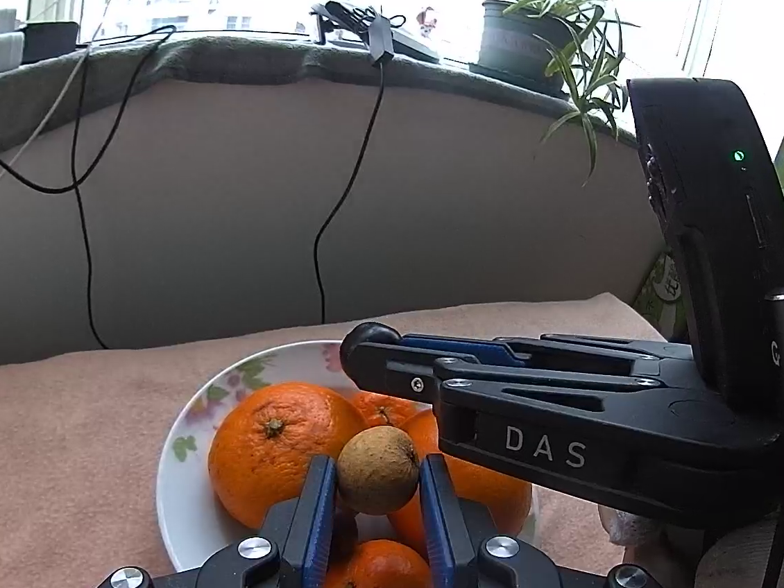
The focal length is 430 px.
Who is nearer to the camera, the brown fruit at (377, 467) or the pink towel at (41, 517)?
brown fruit
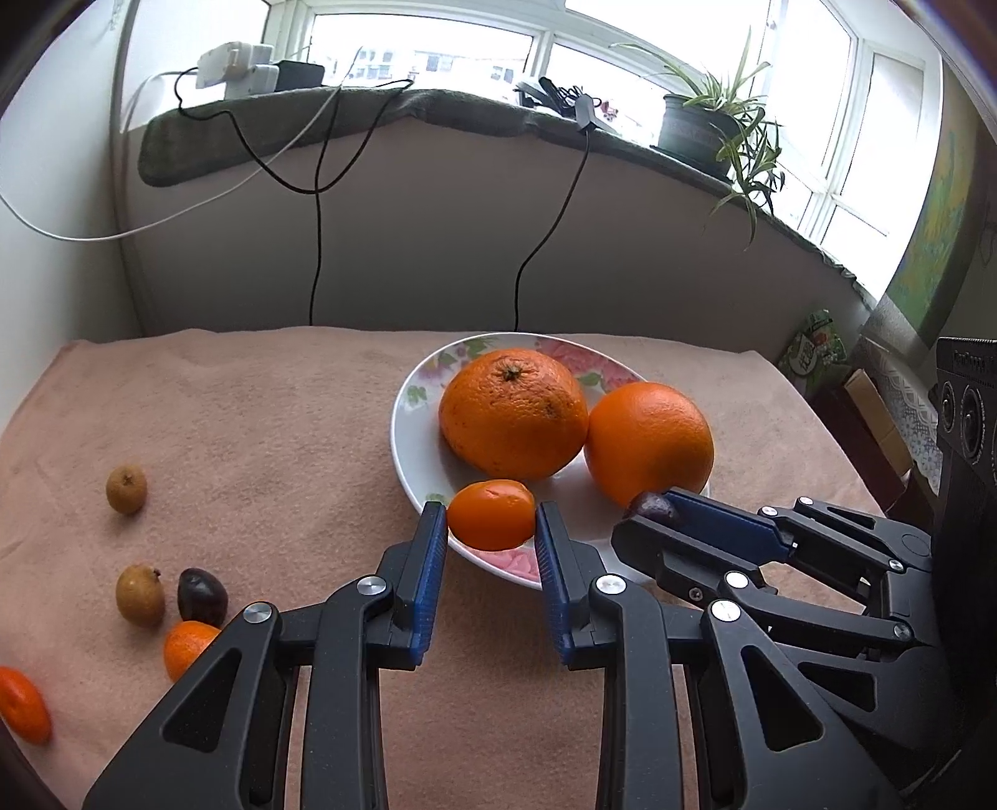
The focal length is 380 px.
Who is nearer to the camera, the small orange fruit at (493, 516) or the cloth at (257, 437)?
small orange fruit
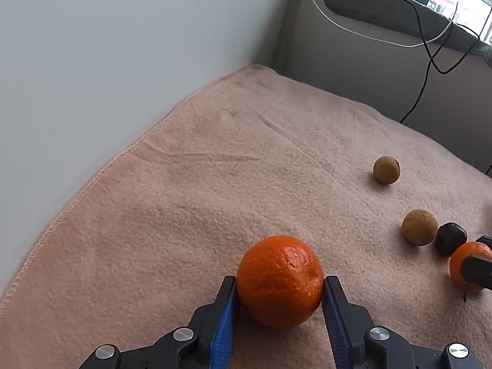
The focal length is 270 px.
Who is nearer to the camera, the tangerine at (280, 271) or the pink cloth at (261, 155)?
tangerine
